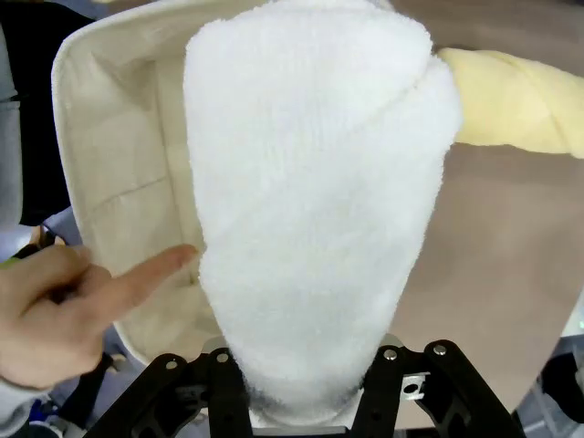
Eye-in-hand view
Looking at this photo, would you say pixel [577, 252] is nearer to the camera than pixel [507, 383]? Reply YES or NO. -> YES
Which of these two is further from the camera: pixel [303, 187], pixel [322, 380]? -> That's pixel [322, 380].
Measure pixel [322, 380] to pixel [577, 252], straight line. -> ~41.3 cm
Quick one: pixel [446, 284] or pixel [339, 289], which is farther out from the camera? -> The farther one is pixel [446, 284].
I'm wondering how far pixel [286, 338] is from pixel [446, 284]. -> Just about 31.8 cm.
Give the depth of pixel [286, 338] relative to the camera. -> Estimated at 8.9 cm.
